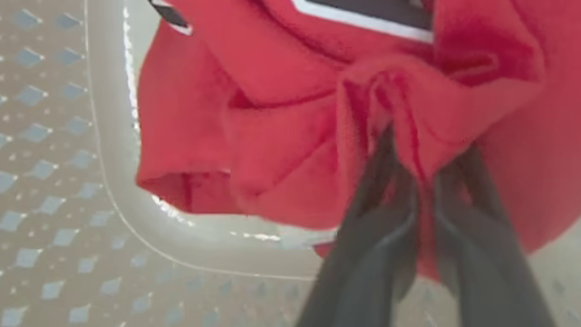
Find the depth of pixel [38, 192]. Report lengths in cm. about 20.0 centimetres
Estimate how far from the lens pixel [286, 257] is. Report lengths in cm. about 24.2 centimetres
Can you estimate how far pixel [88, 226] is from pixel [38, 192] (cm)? about 2.2 centimetres
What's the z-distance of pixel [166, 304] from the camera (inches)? about 8.5 inches
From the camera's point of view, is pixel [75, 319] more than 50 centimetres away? no
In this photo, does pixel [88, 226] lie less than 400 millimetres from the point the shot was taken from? yes
